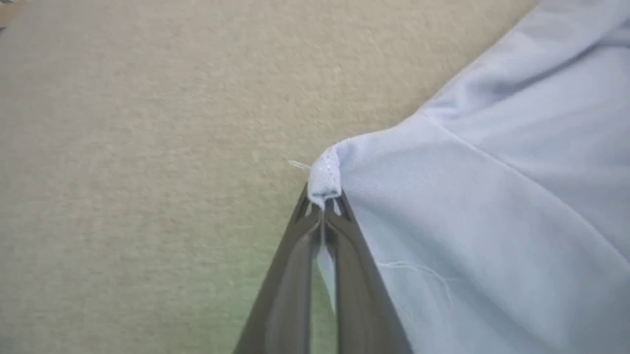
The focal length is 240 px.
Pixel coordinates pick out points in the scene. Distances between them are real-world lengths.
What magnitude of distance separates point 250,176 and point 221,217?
26mm

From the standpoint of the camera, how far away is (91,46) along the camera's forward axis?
0.187m

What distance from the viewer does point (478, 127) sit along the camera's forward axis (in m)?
0.129

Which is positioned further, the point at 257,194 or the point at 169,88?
the point at 169,88

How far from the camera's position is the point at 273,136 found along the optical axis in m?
0.140

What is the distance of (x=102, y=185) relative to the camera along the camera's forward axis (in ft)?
0.460

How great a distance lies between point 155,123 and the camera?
0.496 feet

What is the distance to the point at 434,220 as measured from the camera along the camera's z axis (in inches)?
4.54

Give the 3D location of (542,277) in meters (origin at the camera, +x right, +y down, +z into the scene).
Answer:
(0.109, 0.052, 0.108)

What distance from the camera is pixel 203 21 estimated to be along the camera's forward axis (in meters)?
0.181

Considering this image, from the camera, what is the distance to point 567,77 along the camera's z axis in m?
0.134

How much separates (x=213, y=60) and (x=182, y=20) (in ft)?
0.185

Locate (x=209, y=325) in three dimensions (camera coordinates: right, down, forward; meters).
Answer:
(-0.050, 0.076, 0.113)

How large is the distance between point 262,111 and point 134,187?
8.7 centimetres

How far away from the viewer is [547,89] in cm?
13.3

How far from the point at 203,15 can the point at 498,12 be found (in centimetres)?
21.6

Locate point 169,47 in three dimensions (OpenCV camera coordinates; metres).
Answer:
(-0.107, -0.089, 0.174)

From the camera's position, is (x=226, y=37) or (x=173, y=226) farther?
(x=226, y=37)

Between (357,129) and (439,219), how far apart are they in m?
0.063

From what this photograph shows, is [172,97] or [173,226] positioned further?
[172,97]

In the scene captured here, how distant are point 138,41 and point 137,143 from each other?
0.094 meters
